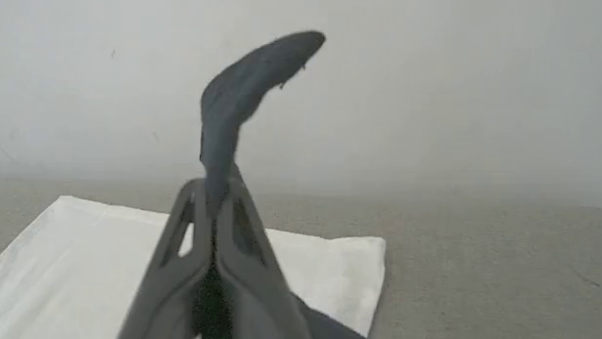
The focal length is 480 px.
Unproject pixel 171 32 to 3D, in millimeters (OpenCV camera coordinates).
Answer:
(-146, -154, 516)

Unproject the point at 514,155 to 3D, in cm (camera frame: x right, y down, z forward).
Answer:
(24.0, -1.7, 59.8)

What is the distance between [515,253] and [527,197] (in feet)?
0.654

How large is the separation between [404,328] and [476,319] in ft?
0.184

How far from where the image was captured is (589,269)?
0.452 m

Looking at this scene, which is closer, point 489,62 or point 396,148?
point 489,62

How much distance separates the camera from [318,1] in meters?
0.485

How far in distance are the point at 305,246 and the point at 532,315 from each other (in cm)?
18.0

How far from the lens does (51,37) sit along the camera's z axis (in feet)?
1.732

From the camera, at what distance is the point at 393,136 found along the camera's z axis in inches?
23.26

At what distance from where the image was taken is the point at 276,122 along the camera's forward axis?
1.930 feet

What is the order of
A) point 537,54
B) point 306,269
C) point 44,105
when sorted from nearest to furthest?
point 306,269
point 537,54
point 44,105

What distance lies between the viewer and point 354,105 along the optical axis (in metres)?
0.565

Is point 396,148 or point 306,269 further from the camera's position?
point 396,148

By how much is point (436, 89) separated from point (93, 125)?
432 mm

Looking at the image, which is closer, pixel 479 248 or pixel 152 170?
pixel 479 248

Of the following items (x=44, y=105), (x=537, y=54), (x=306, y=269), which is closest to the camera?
(x=306, y=269)

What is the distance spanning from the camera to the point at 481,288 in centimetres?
42.7

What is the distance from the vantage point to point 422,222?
493mm

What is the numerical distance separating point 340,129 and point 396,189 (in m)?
0.116

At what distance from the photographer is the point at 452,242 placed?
0.469m

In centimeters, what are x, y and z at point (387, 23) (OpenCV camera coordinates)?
(8.6, -14.8, 49.8)

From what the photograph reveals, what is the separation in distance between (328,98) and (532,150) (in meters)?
0.237
